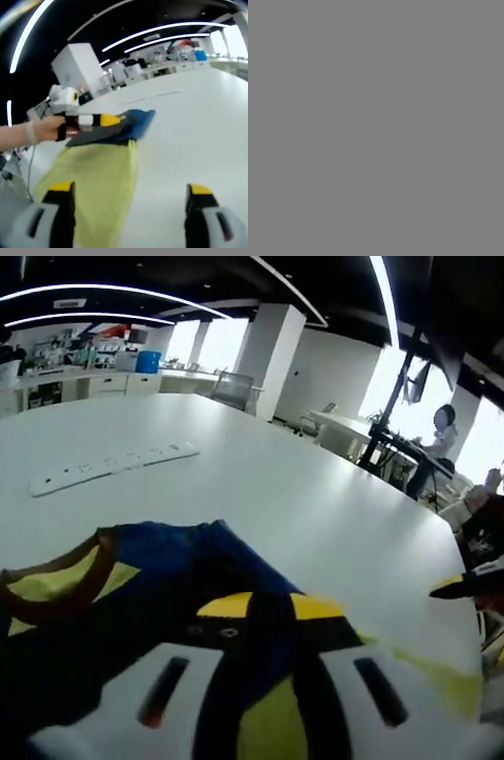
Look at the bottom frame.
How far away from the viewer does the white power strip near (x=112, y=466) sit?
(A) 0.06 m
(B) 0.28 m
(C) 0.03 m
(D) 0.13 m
B
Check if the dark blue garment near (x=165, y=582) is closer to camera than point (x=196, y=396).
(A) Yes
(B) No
A
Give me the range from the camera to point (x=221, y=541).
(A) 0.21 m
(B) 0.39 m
A
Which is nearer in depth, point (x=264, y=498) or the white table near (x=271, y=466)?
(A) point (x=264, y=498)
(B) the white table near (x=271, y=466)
A
